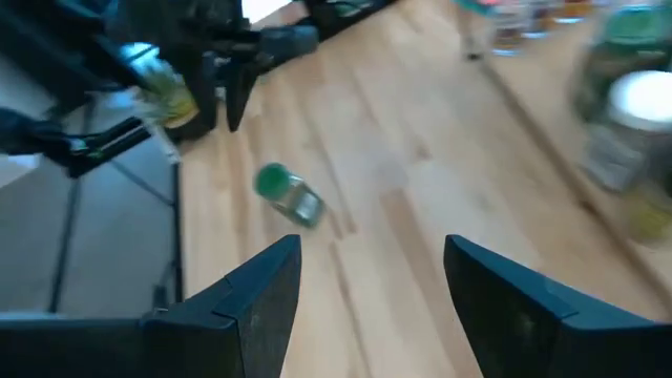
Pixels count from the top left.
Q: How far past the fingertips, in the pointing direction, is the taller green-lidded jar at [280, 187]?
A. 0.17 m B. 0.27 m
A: B
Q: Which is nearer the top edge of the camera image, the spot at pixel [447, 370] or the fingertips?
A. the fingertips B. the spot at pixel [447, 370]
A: A
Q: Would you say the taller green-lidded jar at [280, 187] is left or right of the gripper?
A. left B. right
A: A
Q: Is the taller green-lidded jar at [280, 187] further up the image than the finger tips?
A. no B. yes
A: B
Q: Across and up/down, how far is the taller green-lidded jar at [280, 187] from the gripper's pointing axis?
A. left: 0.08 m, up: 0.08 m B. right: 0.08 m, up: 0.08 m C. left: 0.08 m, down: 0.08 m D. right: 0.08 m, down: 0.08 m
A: C
